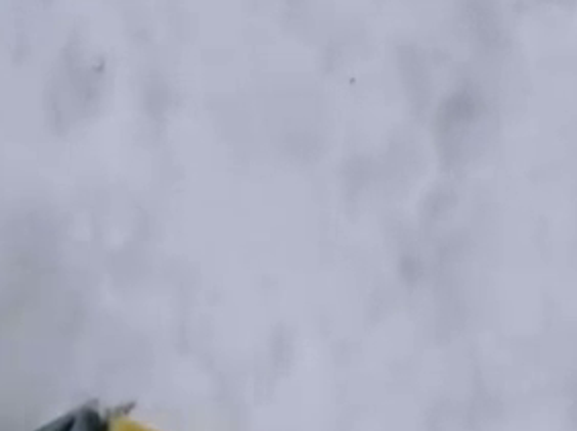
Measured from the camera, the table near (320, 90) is 6.2 inches away.
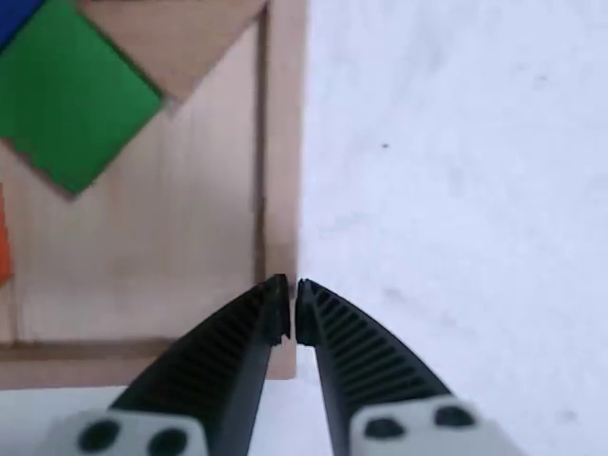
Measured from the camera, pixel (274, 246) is 5.6 inches away.
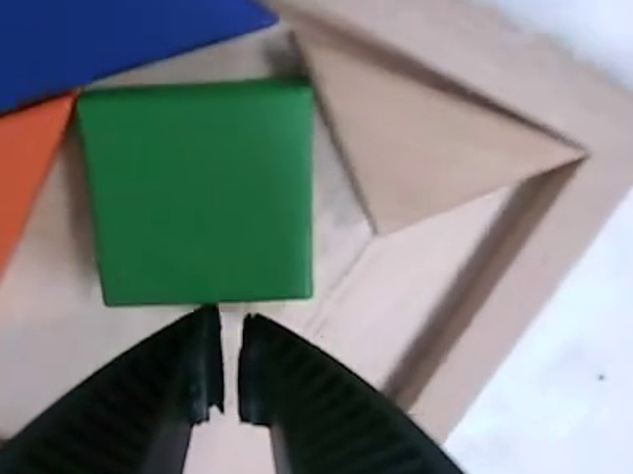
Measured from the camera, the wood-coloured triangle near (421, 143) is 4.5 inches away.
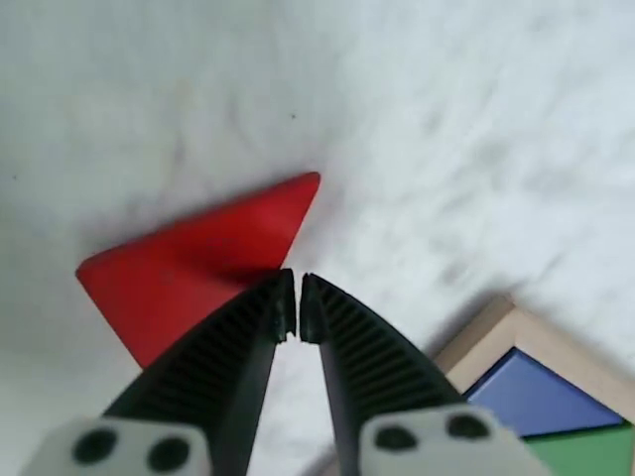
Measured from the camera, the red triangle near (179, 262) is 5.4 inches away.
